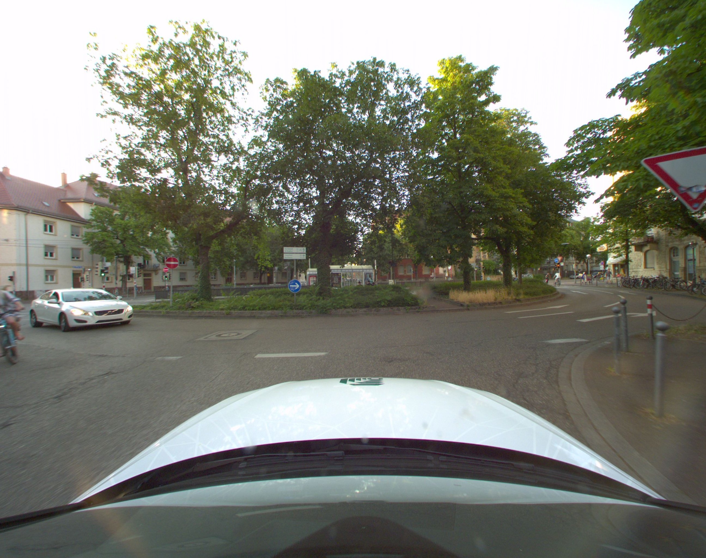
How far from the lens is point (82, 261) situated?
36.4 metres

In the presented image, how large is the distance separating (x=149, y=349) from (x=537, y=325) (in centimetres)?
1039

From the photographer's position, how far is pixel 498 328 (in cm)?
751

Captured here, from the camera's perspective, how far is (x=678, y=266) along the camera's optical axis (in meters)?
25.5

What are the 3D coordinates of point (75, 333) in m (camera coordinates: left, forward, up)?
(9.29, 8.70, -1.81)

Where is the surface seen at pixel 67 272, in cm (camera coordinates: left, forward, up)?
(3804, 3457, 69)

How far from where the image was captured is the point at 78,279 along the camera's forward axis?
36.6 m

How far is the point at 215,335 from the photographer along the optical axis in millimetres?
7637

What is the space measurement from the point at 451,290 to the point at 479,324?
24.0 feet

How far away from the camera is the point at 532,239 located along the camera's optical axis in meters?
17.4

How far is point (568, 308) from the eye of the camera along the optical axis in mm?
11665

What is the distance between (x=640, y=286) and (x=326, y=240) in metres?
28.2

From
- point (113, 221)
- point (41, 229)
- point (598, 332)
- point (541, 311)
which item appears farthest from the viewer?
point (113, 221)

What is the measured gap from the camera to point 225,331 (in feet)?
27.1

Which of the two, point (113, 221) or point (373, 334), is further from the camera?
point (113, 221)

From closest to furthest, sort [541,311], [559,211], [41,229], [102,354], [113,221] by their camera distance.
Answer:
[102,354]
[541,311]
[559,211]
[41,229]
[113,221]

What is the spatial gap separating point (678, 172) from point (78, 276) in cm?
5450

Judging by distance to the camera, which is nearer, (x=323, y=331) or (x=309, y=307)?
(x=323, y=331)

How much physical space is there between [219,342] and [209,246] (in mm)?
9808

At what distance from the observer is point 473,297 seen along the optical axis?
13231 mm

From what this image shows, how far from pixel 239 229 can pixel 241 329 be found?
8944 millimetres

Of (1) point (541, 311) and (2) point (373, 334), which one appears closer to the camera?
(2) point (373, 334)

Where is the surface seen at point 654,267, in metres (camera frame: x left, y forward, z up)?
(-31.45, 28.02, 1.04)
